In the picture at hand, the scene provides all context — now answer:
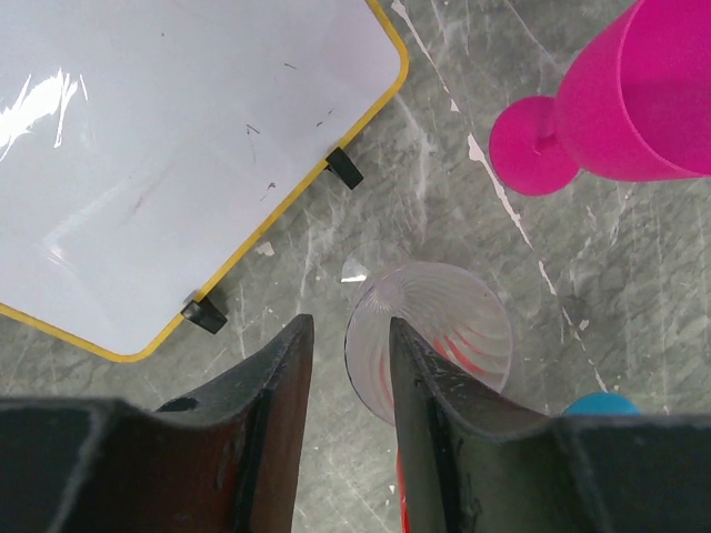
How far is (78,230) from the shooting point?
26.0 centimetres

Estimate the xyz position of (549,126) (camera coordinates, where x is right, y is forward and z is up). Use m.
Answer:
(0.147, 0.325, 0.108)

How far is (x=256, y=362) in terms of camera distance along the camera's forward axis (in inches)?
4.07

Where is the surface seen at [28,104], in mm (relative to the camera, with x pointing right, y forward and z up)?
(-169, 224, 86)

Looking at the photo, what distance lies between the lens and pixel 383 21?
0.280m

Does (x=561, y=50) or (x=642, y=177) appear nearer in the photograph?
(x=642, y=177)

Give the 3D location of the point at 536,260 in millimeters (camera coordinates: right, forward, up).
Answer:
(143, 341, 7)

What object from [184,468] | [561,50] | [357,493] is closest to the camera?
[184,468]

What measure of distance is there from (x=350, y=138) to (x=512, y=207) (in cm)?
13.7

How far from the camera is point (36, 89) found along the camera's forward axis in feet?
0.729

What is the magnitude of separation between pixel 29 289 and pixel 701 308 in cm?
48.5

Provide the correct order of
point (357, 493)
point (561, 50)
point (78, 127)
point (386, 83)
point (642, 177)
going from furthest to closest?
point (357, 493) > point (561, 50) > point (386, 83) > point (78, 127) > point (642, 177)

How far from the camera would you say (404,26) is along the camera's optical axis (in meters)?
0.323

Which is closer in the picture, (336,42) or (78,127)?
(78,127)

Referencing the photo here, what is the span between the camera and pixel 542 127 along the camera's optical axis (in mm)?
326

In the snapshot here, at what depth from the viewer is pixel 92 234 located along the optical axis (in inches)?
10.42

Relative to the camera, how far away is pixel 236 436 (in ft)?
0.219

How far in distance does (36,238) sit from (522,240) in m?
0.330

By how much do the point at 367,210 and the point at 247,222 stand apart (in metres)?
0.092

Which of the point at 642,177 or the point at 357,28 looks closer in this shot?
the point at 642,177

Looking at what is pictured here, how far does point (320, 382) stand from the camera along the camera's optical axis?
349mm

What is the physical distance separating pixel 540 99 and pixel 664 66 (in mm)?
106

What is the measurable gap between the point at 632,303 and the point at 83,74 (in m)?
0.406
